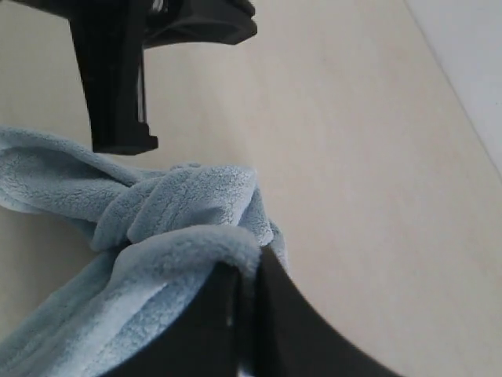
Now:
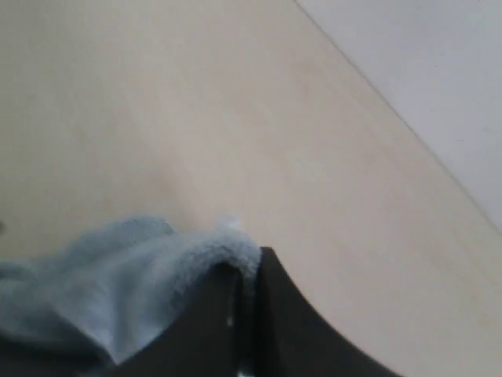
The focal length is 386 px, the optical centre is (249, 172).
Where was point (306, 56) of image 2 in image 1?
[414, 73]
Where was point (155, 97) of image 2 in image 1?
[277, 71]
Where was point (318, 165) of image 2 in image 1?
[408, 176]
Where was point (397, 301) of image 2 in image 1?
[456, 319]
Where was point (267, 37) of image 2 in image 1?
[383, 45]
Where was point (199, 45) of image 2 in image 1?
[322, 34]
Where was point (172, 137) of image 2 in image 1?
[286, 111]
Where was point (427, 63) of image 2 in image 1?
out of view
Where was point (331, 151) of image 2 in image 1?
[422, 168]
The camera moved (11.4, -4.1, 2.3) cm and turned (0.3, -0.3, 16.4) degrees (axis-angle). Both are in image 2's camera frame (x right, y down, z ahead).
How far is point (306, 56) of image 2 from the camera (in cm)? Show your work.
Match in image 1: (414, 73)
Lens distortion: small
Without the rotation = (414, 73) rotated by (-0.3, 0.3, -16.4) degrees = (382, 32)
Shift in x = 382 - 306 = 76 px
Pixels from centre = 382 - 249 = 133 px
Depth = (focal length * move right - pixels from centre * move ahead) / shift = (386 * 11.4 - 133 * 2.3) / 76 = (4400.4 - 305.9) / 76 = 4094.5 / 76 = 53.9 cm
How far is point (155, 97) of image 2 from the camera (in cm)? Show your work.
Match in image 1: (277, 71)
Lens distortion: small
Without the rotation = (277, 71) rotated by (-0.3, 0.3, -16.4) degrees = (250, 69)
Shift in x = 250 - 155 = 95 px
Pixels from centre = 250 - 249 = 1 px
Depth = (focal length * move right - pixels from centre * move ahead) / shift = (386 * 11.4 - 1 * 2.3) / 95 = (4400.4 - 2.3) / 95 = 4398.1 / 95 = 46.3 cm
